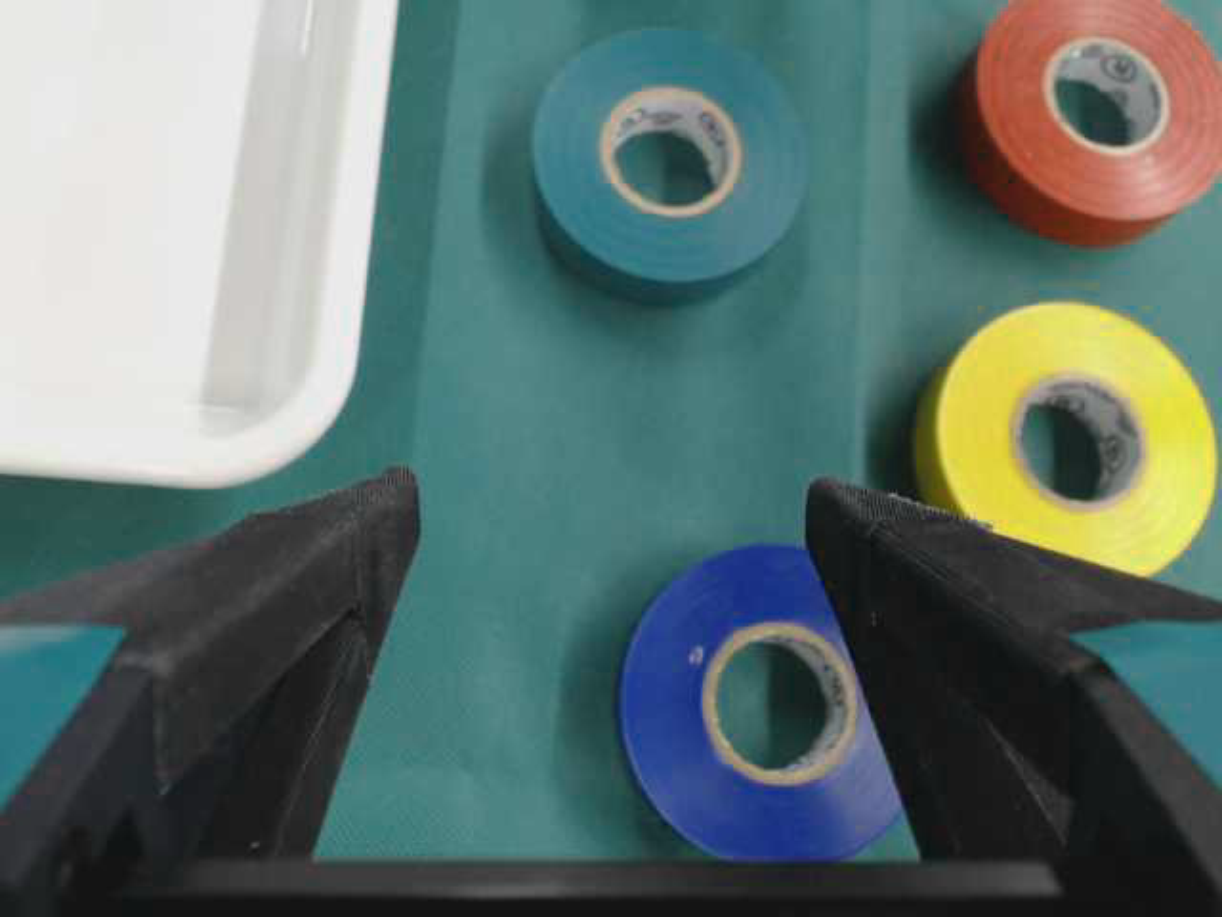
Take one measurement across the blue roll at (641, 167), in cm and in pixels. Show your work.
True size ≈ 7.2 cm
Endpoints: (538, 181), (807, 147)
Apparent size = √((807 − 538)² + (181 − 147)²) = 271 px
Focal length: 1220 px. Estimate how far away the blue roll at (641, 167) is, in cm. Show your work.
Distance from the camera = focal length × true size / apparent size = 1220 × 7.2 / 271 = 32.4 cm
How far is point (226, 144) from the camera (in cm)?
31.9
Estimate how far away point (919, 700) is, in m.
0.136
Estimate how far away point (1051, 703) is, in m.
0.099
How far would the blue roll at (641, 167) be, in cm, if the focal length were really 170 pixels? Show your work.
Distance from the camera = focal length × true size / apparent size = 170 × 7.2 / 271 = 4.5 cm
